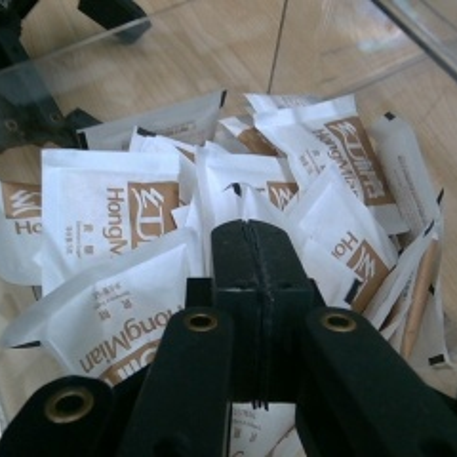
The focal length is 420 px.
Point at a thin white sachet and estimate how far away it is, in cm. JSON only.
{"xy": [111, 191], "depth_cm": 14.9}
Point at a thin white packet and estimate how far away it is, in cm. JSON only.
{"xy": [8, 200], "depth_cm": 15.3}
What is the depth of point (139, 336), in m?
0.127
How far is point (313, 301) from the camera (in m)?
0.083
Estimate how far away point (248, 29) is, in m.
0.247
